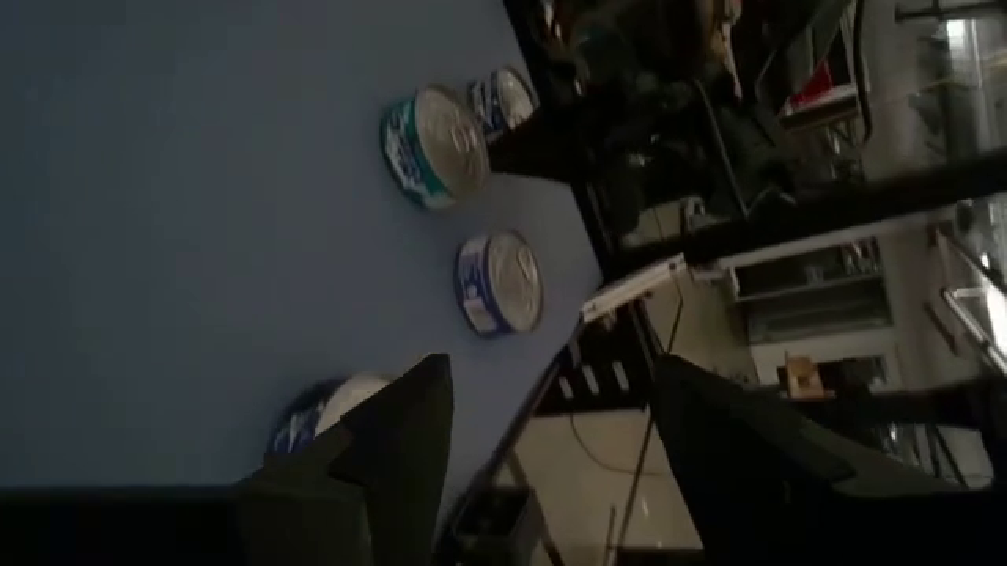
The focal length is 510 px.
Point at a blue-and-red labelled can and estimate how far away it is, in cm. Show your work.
Location: (497, 280)
Edge pixels: (488, 236), (508, 331)
Span in pixels = √((508 − 488)² + (331 − 236)²) = 97 px
Actual span ≈ 7.4 cm
Distance = focal length × actual span ÷ span in pixels = 510 × 7.4 ÷ 97 = 38.9 cm
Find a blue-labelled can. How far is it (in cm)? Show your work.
Location: (334, 395)
Edge pixels: (268, 446), (363, 374)
Span in pixels = √((363 − 268)² + (446 − 374)²) = 119 px
Actual span ≈ 5.4 cm
Distance = focal length × actual span ÷ span in pixels = 510 × 5.4 ÷ 119 = 23.1 cm
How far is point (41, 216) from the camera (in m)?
0.182
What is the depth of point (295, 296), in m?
0.266
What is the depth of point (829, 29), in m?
0.405
